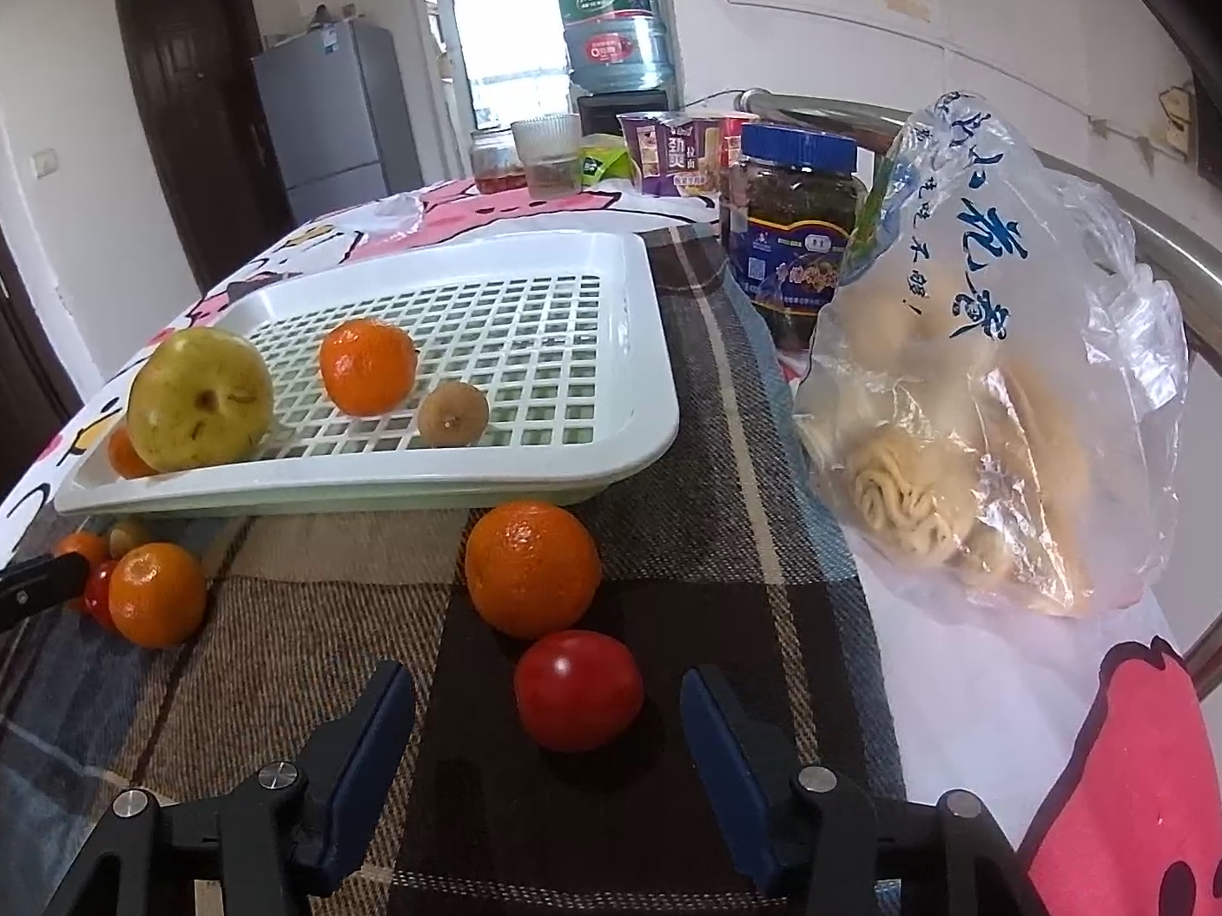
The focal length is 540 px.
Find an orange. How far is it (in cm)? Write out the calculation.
Location: (529, 555)
Opposite edges: (465, 570), (600, 570)
Size in pixels = 600 - 465 = 135 px
Physical size ≈ 3.7 cm
Distance = focal length × physical size / size in pixels = 540 × 3.7 / 135 = 14.8 cm
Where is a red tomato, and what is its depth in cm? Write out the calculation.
Location: (577, 684)
Opposite edges: (516, 702), (641, 679)
Size in pixels = √((641 - 516)² + (702 - 679)²) = 127 px
Physical size ≈ 3.0 cm
Distance = focal length × physical size / size in pixels = 540 × 3.0 / 127 = 12.8 cm
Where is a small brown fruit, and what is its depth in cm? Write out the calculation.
Location: (452, 418)
Opposite edges: (417, 414), (488, 414)
Size in pixels = 488 - 417 = 71 px
Physical size ≈ 2.7 cm
Distance = focal length × physical size / size in pixels = 540 × 2.7 / 71 = 20.5 cm
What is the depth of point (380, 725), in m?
0.093
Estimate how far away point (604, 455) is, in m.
0.152
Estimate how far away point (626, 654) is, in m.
0.124
